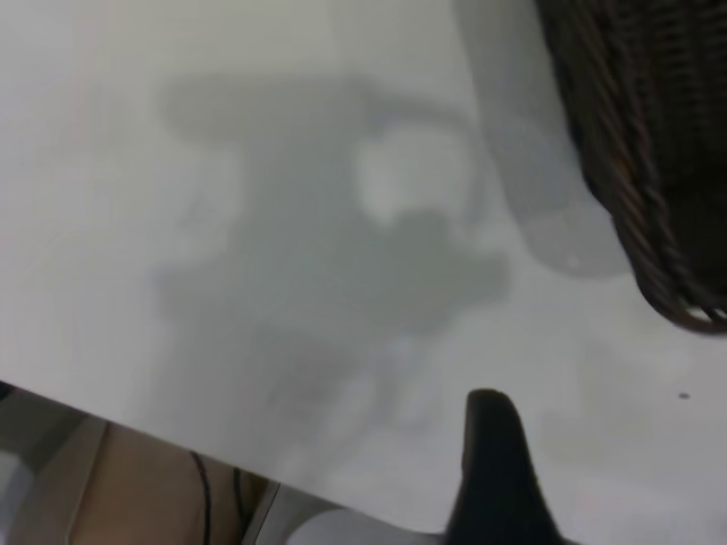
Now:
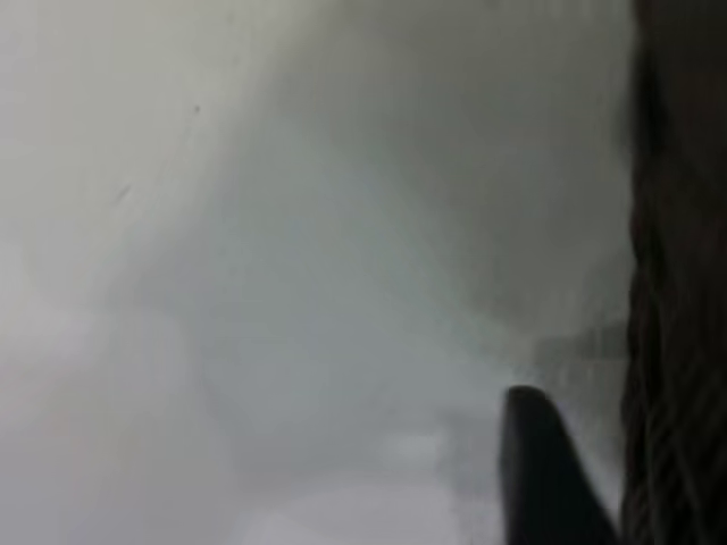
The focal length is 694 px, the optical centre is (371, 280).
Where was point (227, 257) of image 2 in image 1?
[397, 81]
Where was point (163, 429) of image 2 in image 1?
[367, 181]
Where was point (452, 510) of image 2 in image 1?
[517, 223]
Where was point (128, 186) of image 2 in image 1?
[354, 49]
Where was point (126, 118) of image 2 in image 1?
[354, 17]
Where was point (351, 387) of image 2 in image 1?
[458, 149]
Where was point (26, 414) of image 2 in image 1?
[303, 176]
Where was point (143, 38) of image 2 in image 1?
out of view
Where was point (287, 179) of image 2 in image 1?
[422, 40]
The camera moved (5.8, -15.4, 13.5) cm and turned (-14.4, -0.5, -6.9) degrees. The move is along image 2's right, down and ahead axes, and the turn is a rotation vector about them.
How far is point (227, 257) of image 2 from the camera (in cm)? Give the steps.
Same point in image 1: (397, 81)
Lens distortion: small
Corrected for the turn = (397, 81) rotated by (14.4, 0.5, 6.9) degrees = (444, -121)
Shift in y = -121 − 257 = -378 px
Pixels from centre = -121 − 280 = -401 px
Depth = (focal length × move down − pixels from centre × move ahead) / shift = (694 × (-15.4) − (-401) × 13.5) / (-378) = (-10687.6 − (-5413.5)) / (-378) = -5274.1 / (-378) = 14.0 cm
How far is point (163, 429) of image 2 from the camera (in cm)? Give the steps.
Same point in image 1: (367, 181)
Lens distortion: small
Corrected for the turn = (367, 181) rotated by (14.4, 0.5, 6.9) degrees = (397, -7)
Shift in y = -7 − 429 = -436 px
Pixels from centre = -7 − 280 = -287 px
Depth = (focal length × move down − pixels from centre × move ahead) / shift = (694 × (-15.4) − (-287) × 13.5) / (-436) = (-10687.6 − (-3874.5)) / (-436) = -6813.1 / (-436) = 15.6 cm
